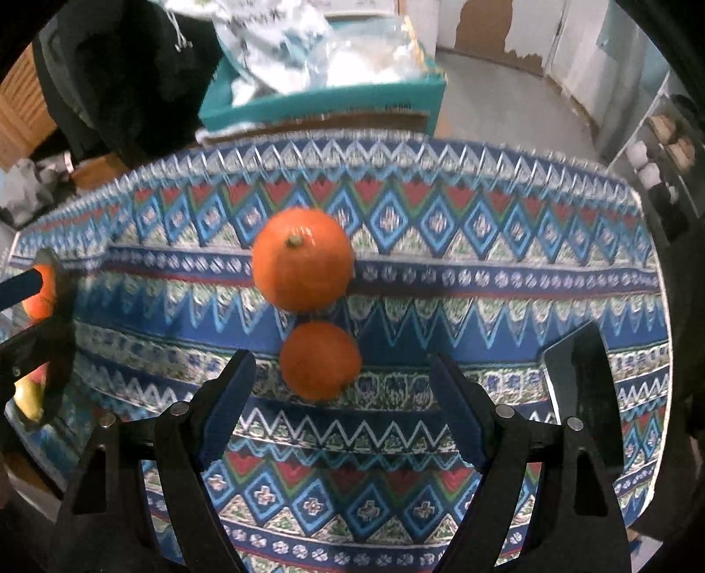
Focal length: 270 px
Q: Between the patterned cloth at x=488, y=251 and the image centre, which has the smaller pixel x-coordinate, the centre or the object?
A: The centre.
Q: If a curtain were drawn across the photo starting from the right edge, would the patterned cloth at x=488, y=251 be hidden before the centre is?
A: Yes.
